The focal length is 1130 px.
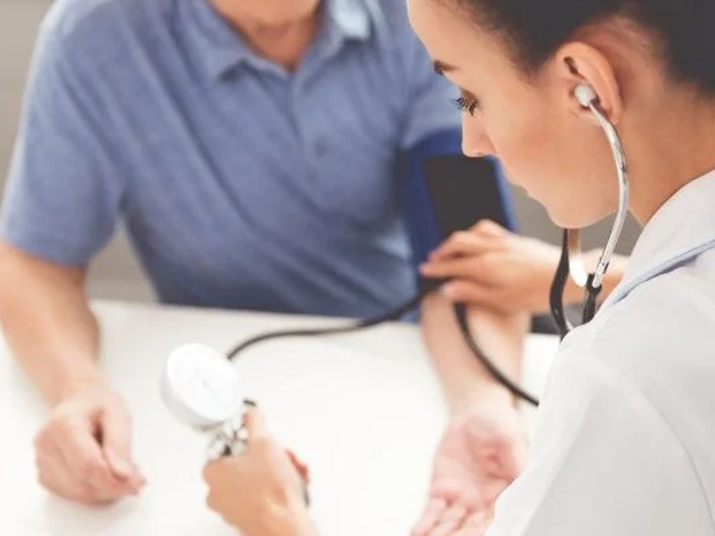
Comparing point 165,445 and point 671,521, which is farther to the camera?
point 165,445

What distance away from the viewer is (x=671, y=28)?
0.51 meters

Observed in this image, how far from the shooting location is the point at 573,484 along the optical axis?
0.53 m

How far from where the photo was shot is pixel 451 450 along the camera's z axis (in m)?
0.89

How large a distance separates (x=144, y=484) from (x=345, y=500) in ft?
0.51

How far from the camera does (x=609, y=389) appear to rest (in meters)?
0.51

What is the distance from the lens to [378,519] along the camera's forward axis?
2.76 ft

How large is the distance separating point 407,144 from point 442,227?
87 mm

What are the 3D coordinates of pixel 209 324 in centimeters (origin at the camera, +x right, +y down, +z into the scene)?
(-14, 5, 104)

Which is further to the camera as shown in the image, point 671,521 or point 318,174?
point 318,174

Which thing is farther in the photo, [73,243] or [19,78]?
[19,78]

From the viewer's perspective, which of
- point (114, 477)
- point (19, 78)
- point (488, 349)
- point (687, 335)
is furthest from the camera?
point (19, 78)

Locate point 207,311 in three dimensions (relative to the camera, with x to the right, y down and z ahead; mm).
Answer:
(-142, 41, 1064)

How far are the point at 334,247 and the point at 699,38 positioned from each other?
0.68 m

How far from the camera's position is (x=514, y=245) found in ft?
3.52

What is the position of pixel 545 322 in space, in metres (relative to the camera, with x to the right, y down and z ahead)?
(0.20, 0.06, 1.22)

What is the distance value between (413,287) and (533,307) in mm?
208

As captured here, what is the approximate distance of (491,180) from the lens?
1069mm

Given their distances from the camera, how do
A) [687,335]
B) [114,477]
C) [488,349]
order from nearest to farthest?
[687,335], [114,477], [488,349]

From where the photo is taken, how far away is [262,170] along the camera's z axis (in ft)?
3.53

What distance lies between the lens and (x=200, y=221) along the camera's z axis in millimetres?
1086

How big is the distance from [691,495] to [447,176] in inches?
23.3

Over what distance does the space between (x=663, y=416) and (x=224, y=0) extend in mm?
648
